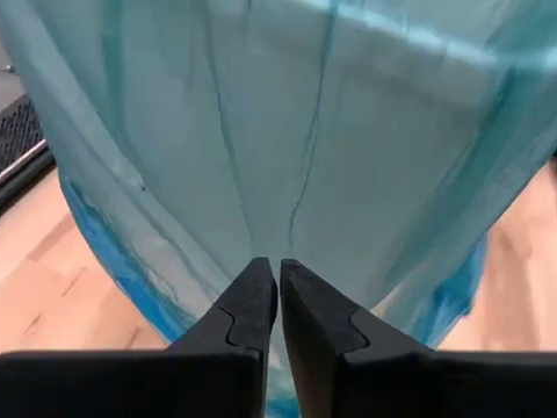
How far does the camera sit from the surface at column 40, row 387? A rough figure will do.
3 cm

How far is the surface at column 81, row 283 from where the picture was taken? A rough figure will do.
32 cm

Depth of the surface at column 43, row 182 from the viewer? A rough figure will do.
38 cm

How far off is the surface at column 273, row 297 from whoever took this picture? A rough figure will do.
8 cm

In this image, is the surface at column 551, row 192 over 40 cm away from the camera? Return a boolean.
true

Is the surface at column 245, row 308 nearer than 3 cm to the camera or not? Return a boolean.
false

